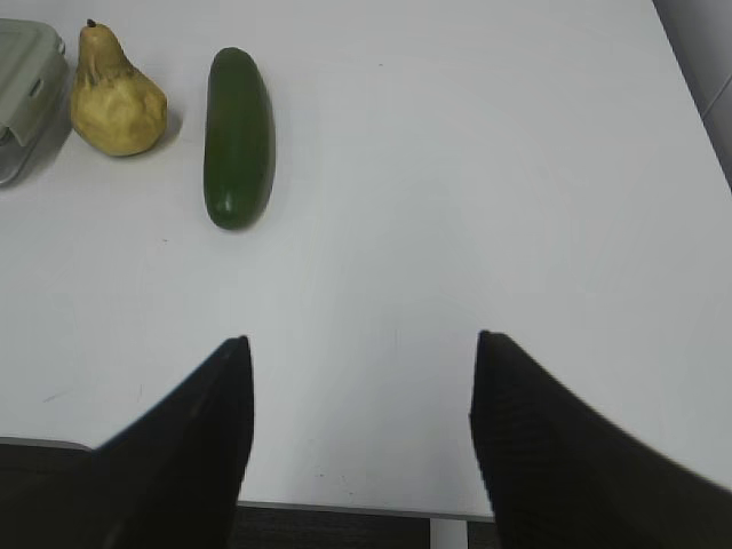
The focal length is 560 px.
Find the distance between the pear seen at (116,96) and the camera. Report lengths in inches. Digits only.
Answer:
15.5
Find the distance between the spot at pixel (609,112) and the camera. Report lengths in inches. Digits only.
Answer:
19.2
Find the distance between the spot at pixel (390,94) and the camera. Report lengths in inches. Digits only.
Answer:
19.4
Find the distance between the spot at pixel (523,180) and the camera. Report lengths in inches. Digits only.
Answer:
17.4
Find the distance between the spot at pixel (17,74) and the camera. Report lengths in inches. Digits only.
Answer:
15.6
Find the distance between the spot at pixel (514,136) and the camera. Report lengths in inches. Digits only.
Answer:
18.4
